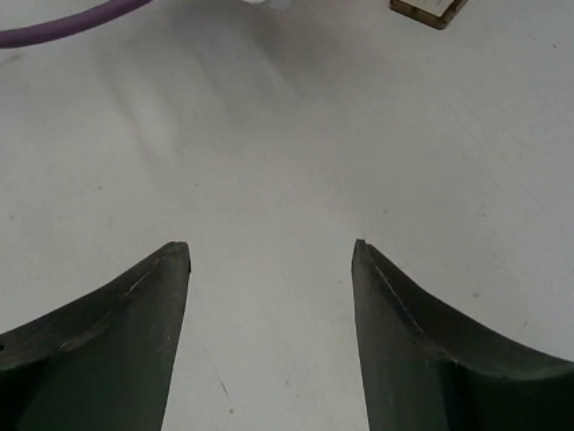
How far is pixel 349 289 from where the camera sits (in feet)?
1.078

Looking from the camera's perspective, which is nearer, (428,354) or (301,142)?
(428,354)

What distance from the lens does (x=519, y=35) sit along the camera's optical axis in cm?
40.4

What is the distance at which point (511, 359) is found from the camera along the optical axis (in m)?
0.072

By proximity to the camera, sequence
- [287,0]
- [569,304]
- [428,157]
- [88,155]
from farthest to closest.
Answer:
[88,155]
[428,157]
[569,304]
[287,0]

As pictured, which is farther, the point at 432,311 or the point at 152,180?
the point at 152,180

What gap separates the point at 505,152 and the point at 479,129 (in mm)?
25

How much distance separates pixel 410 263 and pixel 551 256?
85 millimetres

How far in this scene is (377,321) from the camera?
0.366 ft

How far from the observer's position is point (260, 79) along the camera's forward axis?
0.414 metres

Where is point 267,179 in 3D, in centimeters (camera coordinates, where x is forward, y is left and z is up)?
(37.1, 1.4, 2.5)

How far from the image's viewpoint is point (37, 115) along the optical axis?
1.391ft

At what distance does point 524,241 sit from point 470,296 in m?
0.051

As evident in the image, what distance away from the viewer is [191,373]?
31.7 centimetres

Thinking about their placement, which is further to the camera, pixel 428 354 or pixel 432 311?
pixel 432 311

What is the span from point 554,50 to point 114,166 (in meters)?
0.342

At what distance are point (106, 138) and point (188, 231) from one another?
0.359 ft

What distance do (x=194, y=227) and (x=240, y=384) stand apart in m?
0.109

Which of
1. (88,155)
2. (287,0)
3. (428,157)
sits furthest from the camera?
(88,155)

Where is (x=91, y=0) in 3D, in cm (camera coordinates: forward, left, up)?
(48.0, 18.0, 19.8)

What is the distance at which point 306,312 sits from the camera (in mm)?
326

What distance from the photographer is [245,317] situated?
1.077 feet

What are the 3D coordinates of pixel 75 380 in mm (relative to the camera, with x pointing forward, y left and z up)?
(76, 30, -23)
